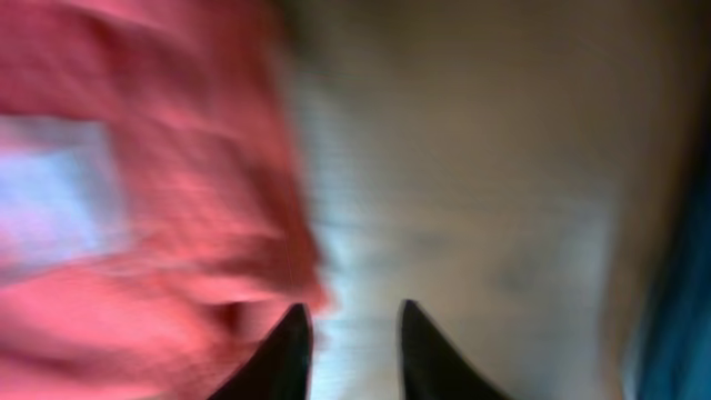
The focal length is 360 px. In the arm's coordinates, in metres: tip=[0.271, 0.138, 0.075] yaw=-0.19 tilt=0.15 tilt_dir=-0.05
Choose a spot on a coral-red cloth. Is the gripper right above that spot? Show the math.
Coral-red cloth: pixel (124, 327)
Spot straight below the gripper: (325, 197)
Gap right in the image ≈ -0.111 m
Gap up in the image ≈ -0.071 m
Image right, in the arm's axes = (cos(yaw), sin(yaw)) = (cos(-0.19), sin(-0.19)) = (0.982, -0.189)
Image up, in the arm's axes = (-sin(yaw), cos(yaw)) = (0.189, 0.982)
Move = gap right × image right + gap up × image up = -0.111 × (0.982, -0.189) + (-0.071) × (0.189, 0.982) = (-0.122, -0.049) m
New position = tip + move = (0.271, 0.138) + (-0.122, -0.049) = (0.149, 0.089) m
Length of the move = √((-0.122)² + (-0.049)²) = 0.131 m
Lined up (within 0.02 m)? 0.131 ≥ 0.02, so no
